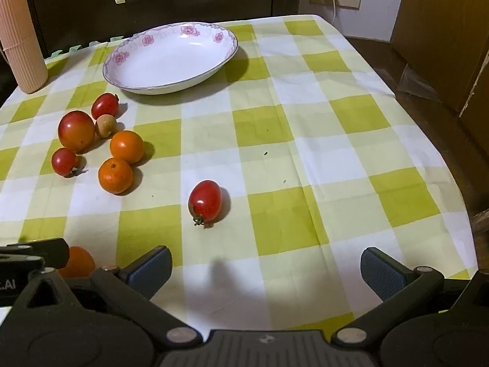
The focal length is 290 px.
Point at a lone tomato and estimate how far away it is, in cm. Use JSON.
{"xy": [205, 201], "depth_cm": 21.4}
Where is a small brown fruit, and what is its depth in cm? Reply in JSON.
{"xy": [105, 126], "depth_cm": 27.0}
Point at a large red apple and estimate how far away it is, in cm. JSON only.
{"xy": [76, 131], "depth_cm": 24.5}
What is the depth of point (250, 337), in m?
0.056
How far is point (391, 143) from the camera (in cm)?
28.1
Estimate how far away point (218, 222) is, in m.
0.226
